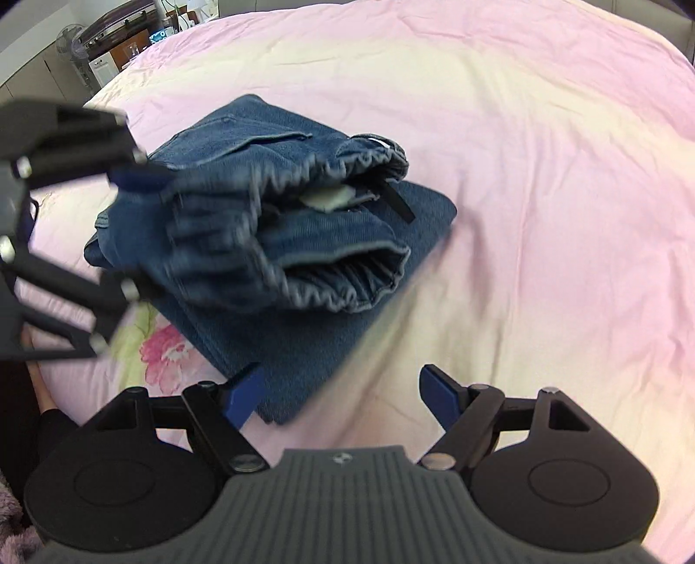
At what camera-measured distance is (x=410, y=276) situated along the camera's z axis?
0.804ft

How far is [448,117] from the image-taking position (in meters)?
0.35

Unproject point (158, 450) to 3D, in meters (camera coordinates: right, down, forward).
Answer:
(-0.038, 0.033, 0.056)

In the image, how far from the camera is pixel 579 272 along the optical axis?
22.6cm

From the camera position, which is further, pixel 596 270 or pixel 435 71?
pixel 435 71

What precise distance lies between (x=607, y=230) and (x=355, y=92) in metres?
0.37

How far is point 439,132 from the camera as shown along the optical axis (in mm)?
338

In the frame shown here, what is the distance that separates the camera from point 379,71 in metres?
0.44

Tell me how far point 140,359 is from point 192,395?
0.738 ft

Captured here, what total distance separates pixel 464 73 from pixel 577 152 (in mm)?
228

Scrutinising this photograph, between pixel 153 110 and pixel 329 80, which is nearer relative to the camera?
pixel 329 80

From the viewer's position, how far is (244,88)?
1.608 feet

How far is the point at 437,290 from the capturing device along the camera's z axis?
0.806 feet

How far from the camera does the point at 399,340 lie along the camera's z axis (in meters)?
0.23

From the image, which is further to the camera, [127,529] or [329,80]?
[329,80]

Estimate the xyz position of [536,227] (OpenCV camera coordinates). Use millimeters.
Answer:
(176, -59, 254)

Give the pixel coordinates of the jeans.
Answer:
(303, 226)

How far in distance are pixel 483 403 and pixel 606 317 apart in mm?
215

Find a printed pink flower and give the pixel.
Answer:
[165,347]
